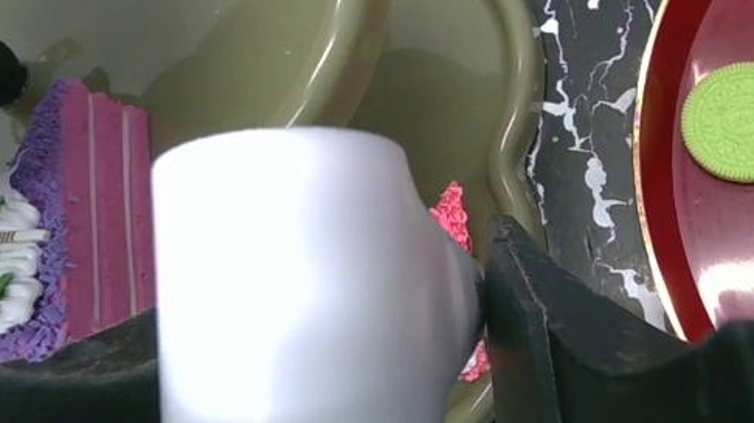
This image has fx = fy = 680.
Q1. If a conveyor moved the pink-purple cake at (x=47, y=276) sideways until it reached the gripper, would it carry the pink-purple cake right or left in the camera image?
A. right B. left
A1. A

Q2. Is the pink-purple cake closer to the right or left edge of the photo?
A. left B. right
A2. A

